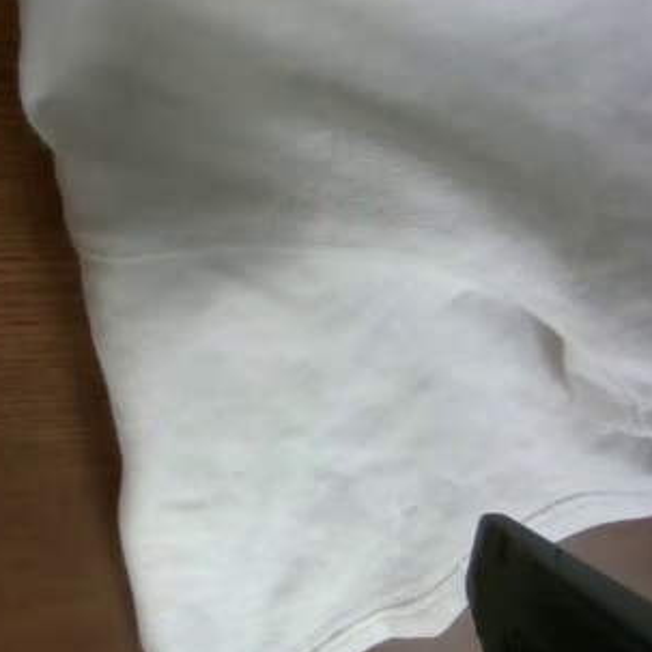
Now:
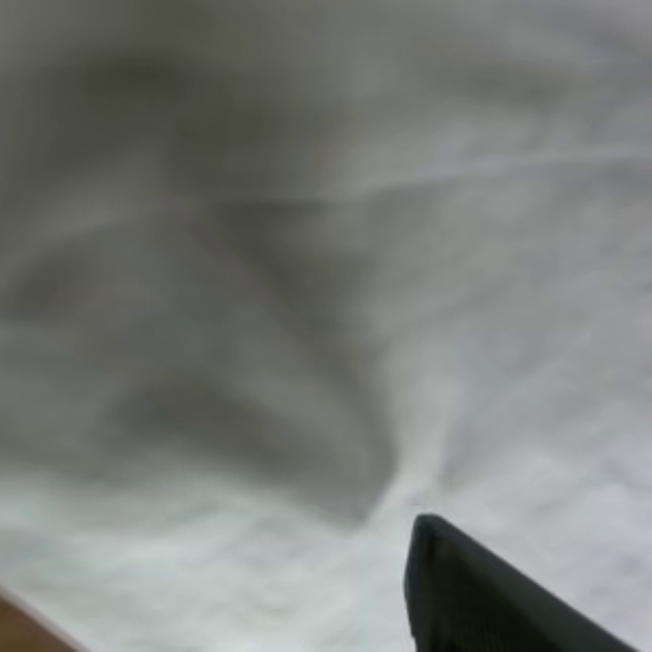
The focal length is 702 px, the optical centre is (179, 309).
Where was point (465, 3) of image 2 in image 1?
out of view
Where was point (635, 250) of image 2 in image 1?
out of view
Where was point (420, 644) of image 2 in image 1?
on the gripper
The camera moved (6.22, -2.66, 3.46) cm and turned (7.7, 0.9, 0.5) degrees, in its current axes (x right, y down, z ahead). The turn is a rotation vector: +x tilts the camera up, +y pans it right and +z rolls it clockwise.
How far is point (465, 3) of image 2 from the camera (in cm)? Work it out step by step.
Match in image 1: out of view, so can't triangulate
Depth ~ 8.2 cm
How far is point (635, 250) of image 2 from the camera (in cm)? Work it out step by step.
Match in image 1: out of view, so can't triangulate
Depth ~ 10.4 cm
